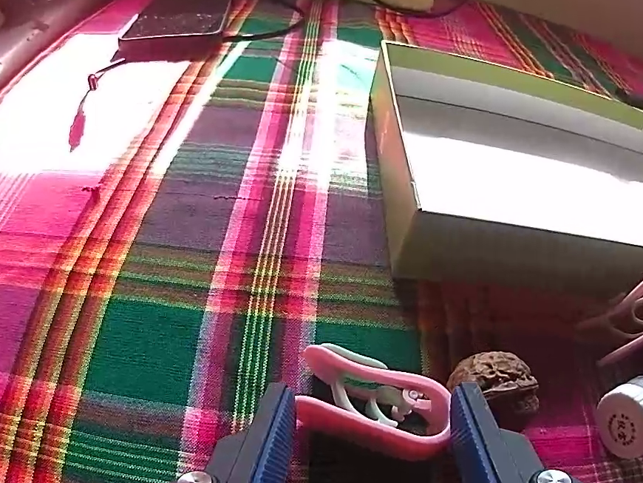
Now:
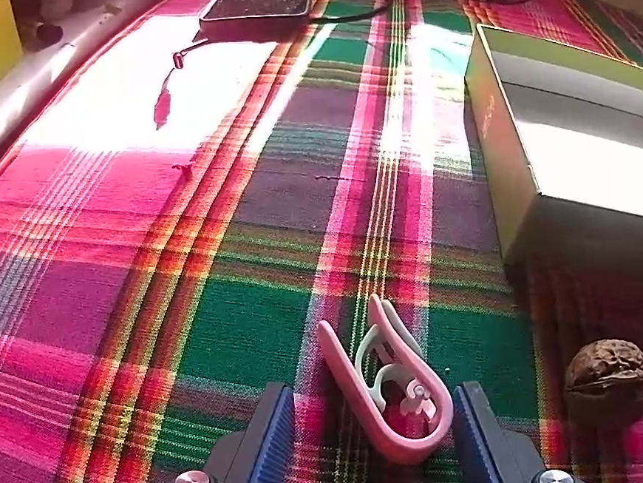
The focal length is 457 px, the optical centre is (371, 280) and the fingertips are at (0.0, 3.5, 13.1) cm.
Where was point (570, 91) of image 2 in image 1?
[475, 103]
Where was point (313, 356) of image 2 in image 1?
[205, 371]
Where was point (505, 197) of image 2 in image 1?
[394, 212]
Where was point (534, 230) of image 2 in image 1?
[419, 245]
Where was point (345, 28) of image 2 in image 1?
[258, 46]
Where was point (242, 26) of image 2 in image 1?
[157, 46]
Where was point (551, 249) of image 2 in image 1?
[439, 263]
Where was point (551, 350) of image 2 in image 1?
[440, 361]
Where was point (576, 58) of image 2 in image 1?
[483, 71]
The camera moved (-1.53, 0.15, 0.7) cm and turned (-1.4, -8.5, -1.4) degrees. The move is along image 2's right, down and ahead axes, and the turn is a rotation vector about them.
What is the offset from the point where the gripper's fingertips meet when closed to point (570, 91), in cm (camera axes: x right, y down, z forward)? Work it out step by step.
Same point in image 1: (475, 103)
Lens distortion: too large to triangulate
Depth ≈ 24.9 cm
Right of the camera ≈ 12.4 cm
Down from the camera ≈ -11.8 cm
From the fingertips = (right, down, depth) − fingertips = (12.4, -11.8, 24.9) − (0.0, 3.5, 13.1) = (12.4, -15.3, 11.8) cm
Between the fingers? no
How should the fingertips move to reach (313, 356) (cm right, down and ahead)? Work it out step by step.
Same point in image 1: (205, 371)
Lens distortion: too large to triangulate
Depth ≈ 13.9 cm
Right of the camera = (x − centre x) × depth / focal length = (313 − 371) × 13.9 / 457 = -1.8 cm
Down from the camera = (y − centre y) × depth / focal length = (356 − 280) × 13.9 / 457 = 2.3 cm
From the fingertips = (right, down, depth) − fingertips = (-1.8, 2.3, 13.9) − (0.0, 3.5, 13.1) = (-1.8, -1.2, 0.8) cm
Between the fingers? maybe
